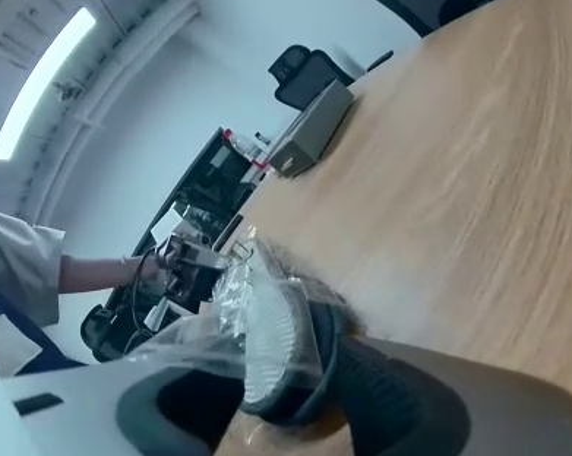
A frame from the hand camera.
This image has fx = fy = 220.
The point at (x=345, y=48) is at a depth of 4.4 feet.
From where the picture was taken, the point at (x=448, y=300) is about 0.3 feet away.
Relative to the camera, the point at (x=344, y=176) sits at a depth of 0.9 feet.
Measured from the camera, the point at (x=413, y=238) is 0.4 feet away.
